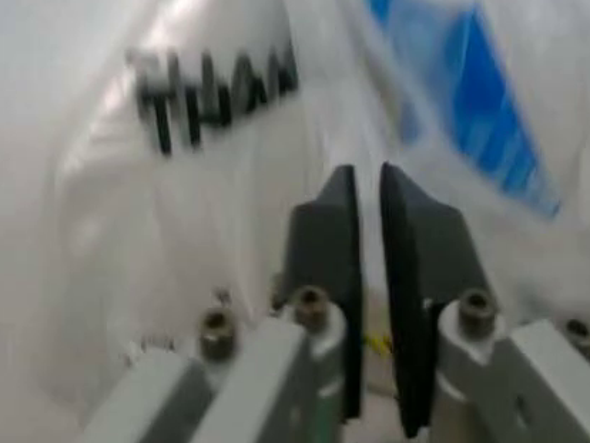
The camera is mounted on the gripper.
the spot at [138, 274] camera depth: 26.2 cm
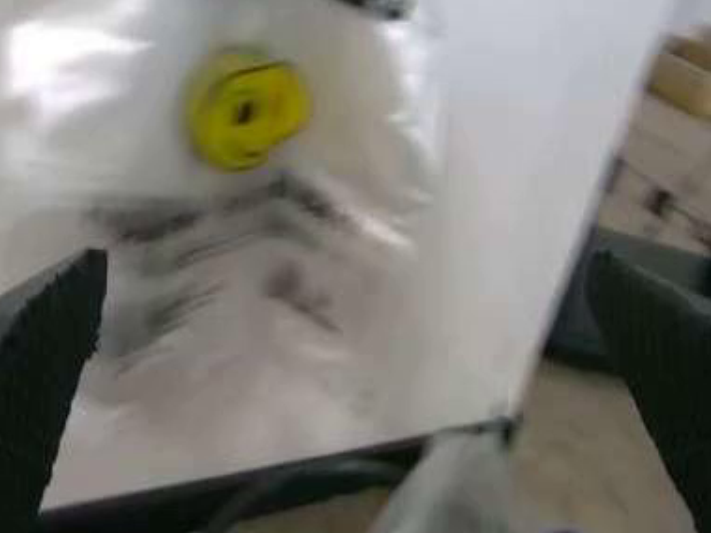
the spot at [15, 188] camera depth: 33.4 cm
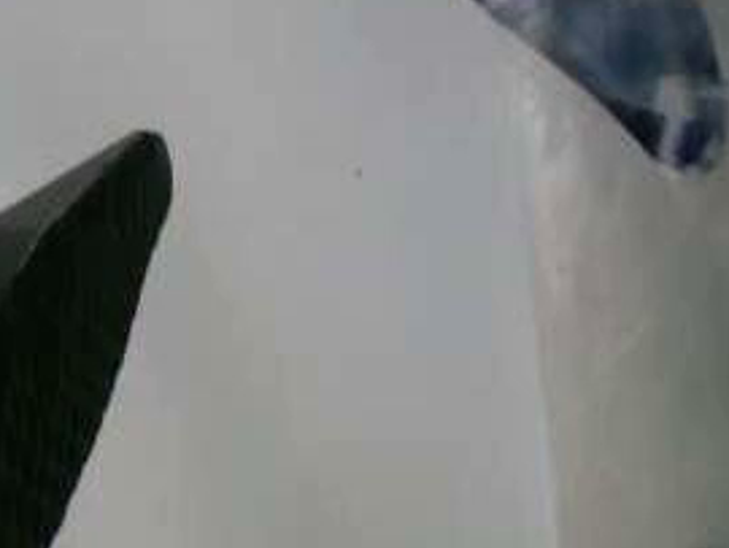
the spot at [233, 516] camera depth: 44.4 cm
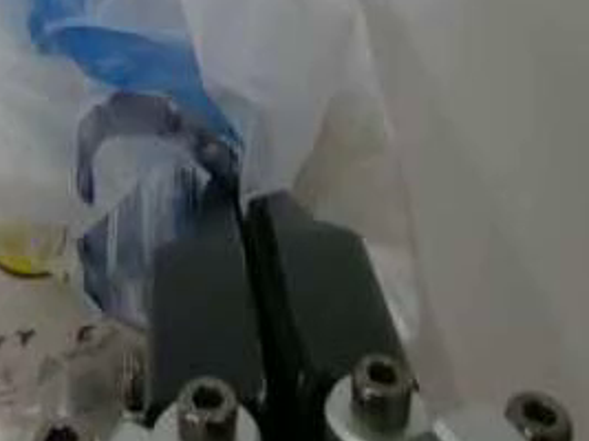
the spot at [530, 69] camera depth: 37.4 cm
